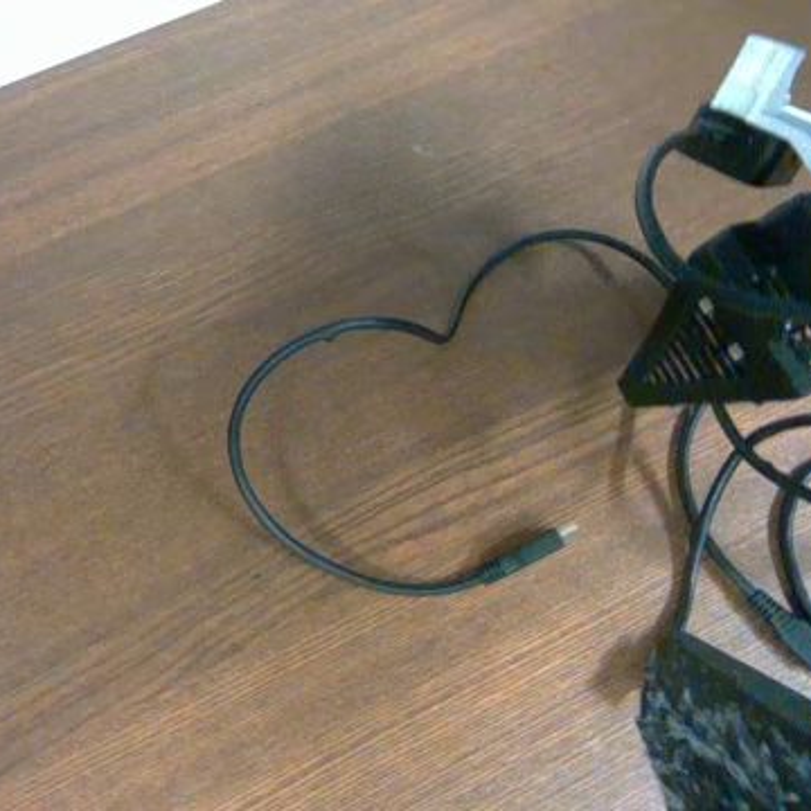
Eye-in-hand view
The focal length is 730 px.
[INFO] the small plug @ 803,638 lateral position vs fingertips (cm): right 23
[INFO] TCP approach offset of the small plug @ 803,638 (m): 0.18
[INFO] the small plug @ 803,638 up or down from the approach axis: down
